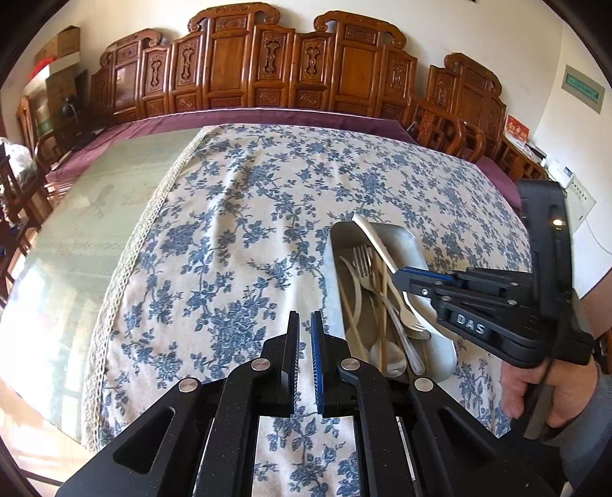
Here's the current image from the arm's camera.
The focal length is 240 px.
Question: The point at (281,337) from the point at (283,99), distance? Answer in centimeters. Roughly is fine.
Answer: 132 cm

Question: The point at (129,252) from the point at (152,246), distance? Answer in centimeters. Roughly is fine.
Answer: 4 cm

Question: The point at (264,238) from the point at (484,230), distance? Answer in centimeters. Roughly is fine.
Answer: 48 cm

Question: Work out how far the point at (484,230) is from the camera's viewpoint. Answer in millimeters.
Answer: 426 mm

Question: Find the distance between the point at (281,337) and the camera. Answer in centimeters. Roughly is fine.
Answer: 10 cm

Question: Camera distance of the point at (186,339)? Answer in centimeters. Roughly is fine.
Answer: 23 cm

